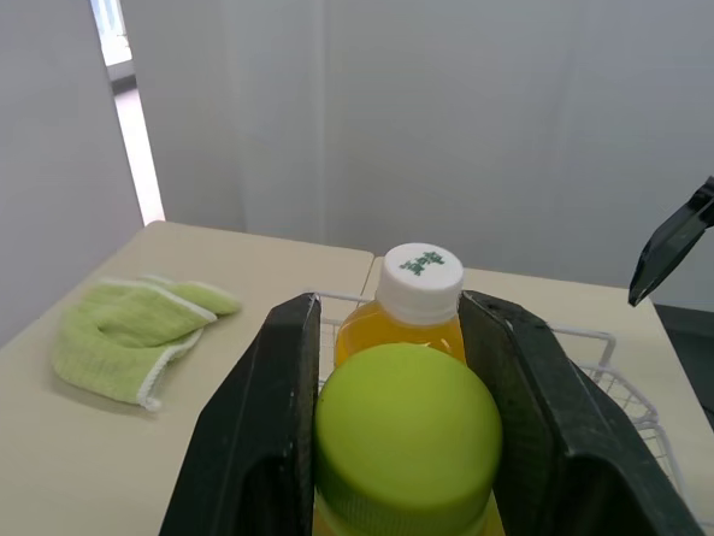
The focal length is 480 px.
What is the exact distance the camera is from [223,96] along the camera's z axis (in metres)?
0.825

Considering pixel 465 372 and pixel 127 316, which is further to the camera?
pixel 127 316

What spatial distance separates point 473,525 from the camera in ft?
0.235

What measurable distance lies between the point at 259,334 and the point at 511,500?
46mm

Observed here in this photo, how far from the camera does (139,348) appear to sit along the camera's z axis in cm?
48.3

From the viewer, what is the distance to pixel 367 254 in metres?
0.696

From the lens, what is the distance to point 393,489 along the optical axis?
0.065m

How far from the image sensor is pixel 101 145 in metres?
0.777

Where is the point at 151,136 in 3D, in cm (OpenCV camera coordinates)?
(-38.1, -24.3, 86.7)

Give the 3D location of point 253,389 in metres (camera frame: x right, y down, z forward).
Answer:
(-0.014, 0.016, 0.063)

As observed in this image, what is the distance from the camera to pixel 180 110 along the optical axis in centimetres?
84.6

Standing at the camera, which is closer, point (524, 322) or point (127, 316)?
point (524, 322)

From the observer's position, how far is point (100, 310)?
1.631 ft

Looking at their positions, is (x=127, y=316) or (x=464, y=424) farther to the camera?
(x=127, y=316)

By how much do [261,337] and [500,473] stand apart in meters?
0.043

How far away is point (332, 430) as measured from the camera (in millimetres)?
71

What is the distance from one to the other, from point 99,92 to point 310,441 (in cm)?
86.3

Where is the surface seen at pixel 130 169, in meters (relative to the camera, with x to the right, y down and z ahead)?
(-0.409, -0.179, 0.846)

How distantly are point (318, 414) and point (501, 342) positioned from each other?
0.102ft

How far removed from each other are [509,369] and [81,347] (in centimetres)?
50.8

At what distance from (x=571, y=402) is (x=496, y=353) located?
0.017 metres
